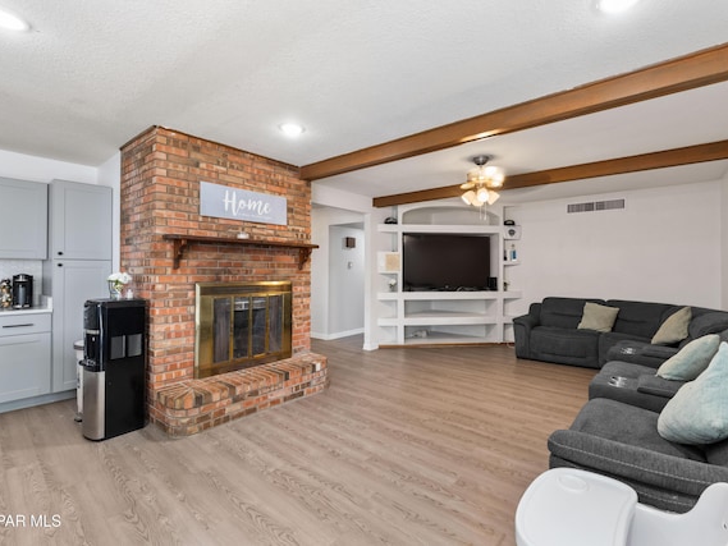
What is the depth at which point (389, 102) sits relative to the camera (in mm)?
2669

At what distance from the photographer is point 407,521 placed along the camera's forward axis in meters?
1.89

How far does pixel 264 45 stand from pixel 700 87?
2.75m

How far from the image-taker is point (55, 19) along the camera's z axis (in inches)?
74.4

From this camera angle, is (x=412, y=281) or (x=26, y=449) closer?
(x=26, y=449)

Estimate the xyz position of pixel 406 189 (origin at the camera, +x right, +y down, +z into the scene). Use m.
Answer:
(0.65, -1.26, 5.49)

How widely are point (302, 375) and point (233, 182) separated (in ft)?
6.82

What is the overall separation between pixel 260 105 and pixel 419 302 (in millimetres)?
5078

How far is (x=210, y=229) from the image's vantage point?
3.56 metres

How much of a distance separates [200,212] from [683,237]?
20.0 feet

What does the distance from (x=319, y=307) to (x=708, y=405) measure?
6.04m

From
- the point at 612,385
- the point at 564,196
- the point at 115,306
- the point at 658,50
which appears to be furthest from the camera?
the point at 564,196

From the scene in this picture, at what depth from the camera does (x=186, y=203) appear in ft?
11.1

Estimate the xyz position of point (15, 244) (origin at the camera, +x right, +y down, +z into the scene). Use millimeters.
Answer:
(-3294, -269, 3624)

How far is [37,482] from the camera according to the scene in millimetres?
2319

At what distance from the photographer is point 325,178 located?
4.59 metres

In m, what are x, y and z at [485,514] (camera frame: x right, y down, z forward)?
(0.65, 1.29, 1.92)

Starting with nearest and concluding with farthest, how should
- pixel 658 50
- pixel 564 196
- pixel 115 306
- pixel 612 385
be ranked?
1. pixel 658 50
2. pixel 612 385
3. pixel 115 306
4. pixel 564 196

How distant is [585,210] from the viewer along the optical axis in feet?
18.5

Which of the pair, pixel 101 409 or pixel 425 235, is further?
pixel 425 235

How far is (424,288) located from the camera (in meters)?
6.39

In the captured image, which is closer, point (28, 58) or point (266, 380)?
point (28, 58)

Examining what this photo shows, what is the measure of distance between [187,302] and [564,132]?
12.2 feet
